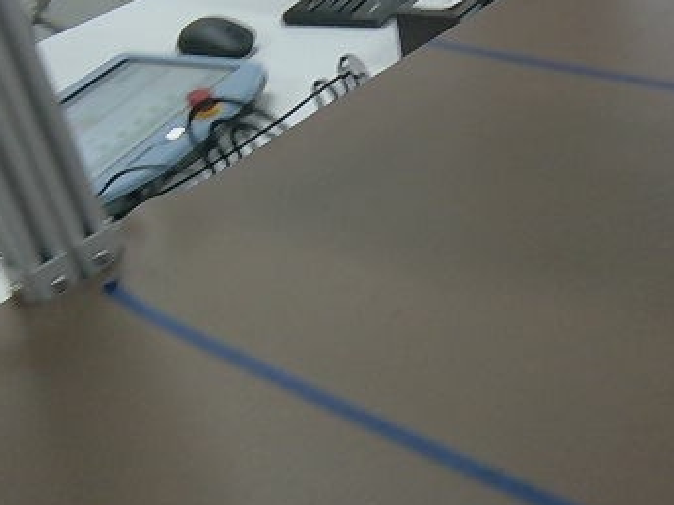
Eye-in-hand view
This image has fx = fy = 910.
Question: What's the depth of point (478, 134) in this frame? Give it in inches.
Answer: Approximately 23.0 inches.

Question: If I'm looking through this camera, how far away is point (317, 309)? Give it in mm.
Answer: Close to 471 millimetres.

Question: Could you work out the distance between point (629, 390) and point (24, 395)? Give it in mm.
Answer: My estimate is 290 millimetres.

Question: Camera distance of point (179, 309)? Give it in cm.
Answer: Estimated at 49.3 centimetres.

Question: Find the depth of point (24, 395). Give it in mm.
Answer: Depth: 458 millimetres.

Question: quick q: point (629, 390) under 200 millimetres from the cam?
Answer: no

